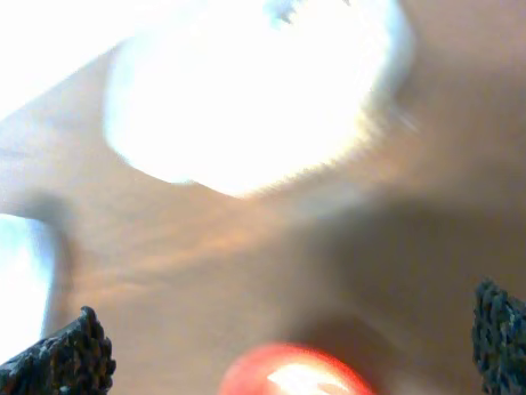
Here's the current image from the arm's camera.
how far should the hand go to the side and up or down to be in front of the red plastic scoop
(Unit: cm) Answer: 0 cm to the right and 6 cm down in the gripper frame.
Would moving the gripper 2 cm in its pointing direction leave it still before the red plastic scoop? True or false? Answer: True.
